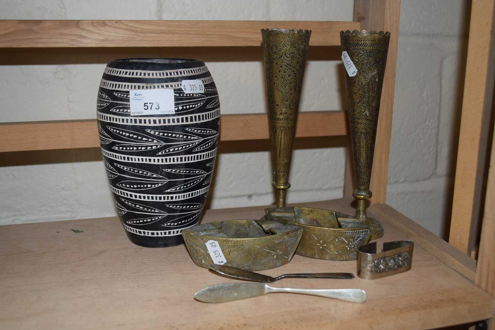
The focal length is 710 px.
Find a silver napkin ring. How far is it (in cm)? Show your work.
Pixel: (384, 259)
Opposite edges: (357, 266), (412, 251)
Apparent size = √((412 - 357)² + (266 - 251)²) = 57 px
Actual size ≈ 5.2 cm
Depth = focal length × actual size / apparent size = 710 × 5.2 / 57 = 64.8 cm
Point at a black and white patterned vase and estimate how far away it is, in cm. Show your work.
Pixel: (159, 144)
Opposite edges: (156, 60), (160, 247)
Apparent size = √((160 - 156)² + (247 - 60)²) = 187 px
Actual size ≈ 17.7 cm
Depth = focal length × actual size / apparent size = 710 × 17.7 / 187 = 67.2 cm
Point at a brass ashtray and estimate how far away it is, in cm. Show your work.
Pixel: (242, 243)
Opposite edges: (186, 243), (298, 242)
Apparent size = √((298 - 186)² + (243 - 242)²) = 112 px
Actual size ≈ 10.3 cm
Depth = focal length × actual size / apparent size = 710 × 10.3 / 112 = 65.3 cm
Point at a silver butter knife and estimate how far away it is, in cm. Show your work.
Pixel: (265, 289)
Opposite edges: (197, 292), (365, 293)
Apparent size = √((365 - 197)² + (293 - 292)²) = 168 px
Actual size ≈ 14.6 cm
Depth = focal length × actual size / apparent size = 710 × 14.6 / 168 = 61.7 cm
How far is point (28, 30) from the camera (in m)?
0.713
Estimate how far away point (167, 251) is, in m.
0.713
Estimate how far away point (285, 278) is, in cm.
65.5
